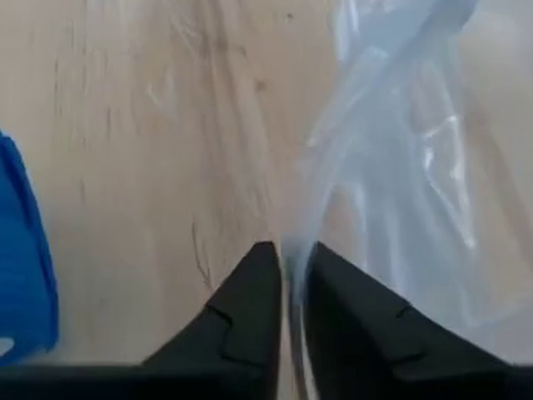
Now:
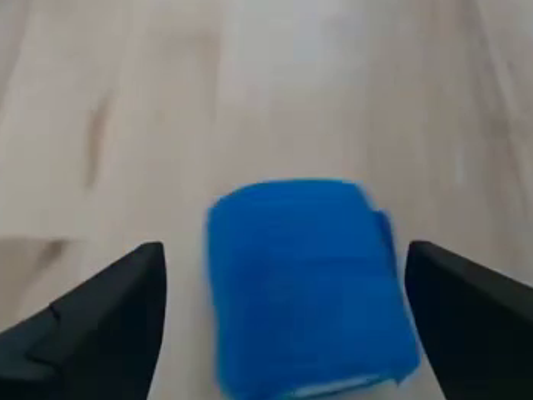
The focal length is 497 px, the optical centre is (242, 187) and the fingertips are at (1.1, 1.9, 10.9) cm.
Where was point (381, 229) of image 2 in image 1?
[3, 159]
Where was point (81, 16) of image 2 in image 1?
out of view
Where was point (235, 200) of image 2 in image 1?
out of view
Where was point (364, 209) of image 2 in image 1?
out of view
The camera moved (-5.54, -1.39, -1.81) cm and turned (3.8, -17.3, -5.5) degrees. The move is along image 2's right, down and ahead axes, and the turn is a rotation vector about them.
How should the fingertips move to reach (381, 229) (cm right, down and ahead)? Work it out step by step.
Match in image 1: (3, 159)
Lens distortion: small
With the camera's turn undone = (3, 159) rotated by (-3.8, 17.3, 5.5) degrees = (171, 179)
Parallax in x = 171 − 381 = -210 px
Pixels from centre = 171 − 242 = -71 px
Depth = (focal length × move right − pixels from centre × move ahead) / parallax = (497 × (-5.54) − (-71) × (-1.81)) / (-210) = (-2753.38 − 128.51) / (-210) = -2881.89 / (-210) = 13.7 cm
Right of the camera = (x − centre x) × depth / focal length = (381 − 242) × 13.7 / 497 = 3.8 cm
Down from the camera = (y − centre y) × depth / focal length = (229 − 187) × 13.7 / 497 = 1.2 cm
From the fingertips = (right, down, depth) − fingertips = (3.8, 1.2, 13.7) − (1.1, 1.9, 10.9) = (2.7, -0.7, 2.8) cm
Between the fingers? no
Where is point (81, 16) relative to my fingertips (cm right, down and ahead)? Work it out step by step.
Match in image 1: out of view, so can't triangulate
Estimated depth ≈ 23.3 cm
Right of the camera = (x − centre x) × depth / focal length = (81 − 242) × 23.3 / 497 = -7.5 cm
Down from the camera = (y − centre y) × depth / focal length = (16 − 187) × 23.3 / 497 = -8.0 cm
From the fingertips = (right, down, depth) − fingertips = (-7.5, -8.0, 23.3) − (1.1, 1.9, 10.9) = (-8.6, -9.9, 12.4) cm
Between the fingers? no
